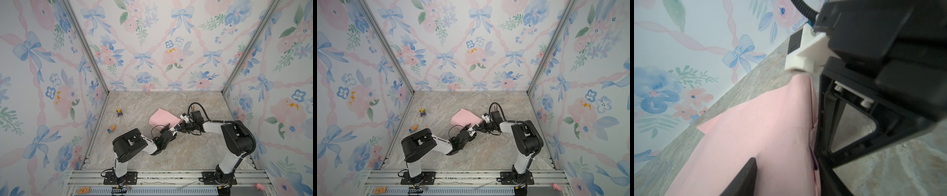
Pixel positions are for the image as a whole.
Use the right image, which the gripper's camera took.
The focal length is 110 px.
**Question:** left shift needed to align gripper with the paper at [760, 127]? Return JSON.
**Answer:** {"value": true}

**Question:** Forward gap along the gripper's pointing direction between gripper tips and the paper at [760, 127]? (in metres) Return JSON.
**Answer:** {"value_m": 0.031}

